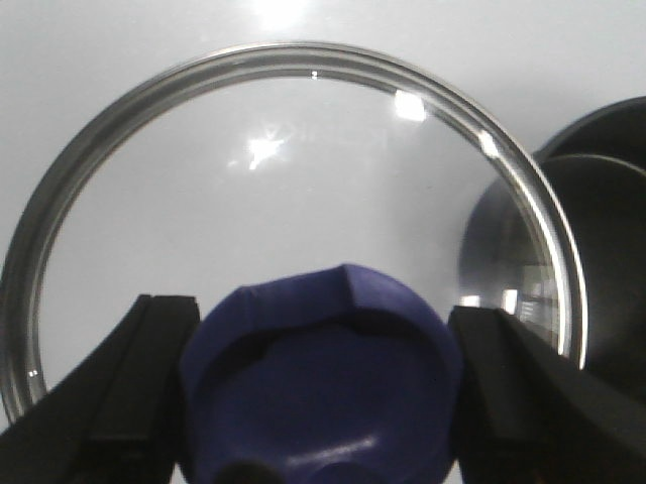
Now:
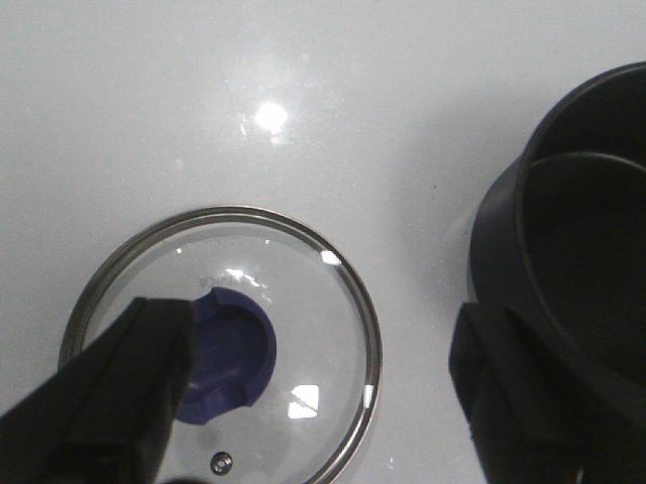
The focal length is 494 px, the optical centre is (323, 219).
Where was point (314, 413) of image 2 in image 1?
hidden
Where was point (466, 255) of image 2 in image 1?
[449, 256]
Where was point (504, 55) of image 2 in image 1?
[505, 43]
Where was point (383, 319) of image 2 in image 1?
hidden
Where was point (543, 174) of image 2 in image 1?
hidden
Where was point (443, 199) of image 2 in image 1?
[430, 200]
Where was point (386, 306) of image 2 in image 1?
hidden
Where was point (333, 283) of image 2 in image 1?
hidden
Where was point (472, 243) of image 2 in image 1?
[455, 246]
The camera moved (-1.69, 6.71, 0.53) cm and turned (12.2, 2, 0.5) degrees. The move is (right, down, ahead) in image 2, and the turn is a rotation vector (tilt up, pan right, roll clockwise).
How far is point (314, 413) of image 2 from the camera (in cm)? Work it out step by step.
Same point in image 1: hidden, so can't triangulate
Depth ≈ 27.2 cm
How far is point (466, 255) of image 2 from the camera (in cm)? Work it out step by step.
Same point in image 1: (449, 256)
Lens distortion: small
With the camera's turn undone = (449, 256) rotated by (-12.2, -2, -0.5) degrees = (436, 363)
Disparity in y = 363 − 255 = 108 px
Pixels from centre = 363 − 219 = 144 px
Depth = (focal length × move down − pixels from centre × move ahead) ÷ disparity = (494 × 6.71 − 144 × 0.53) ÷ 108 = (3314.74 − 76.32) ÷ 108 = 3238.42 ÷ 108 = 30.0 cm
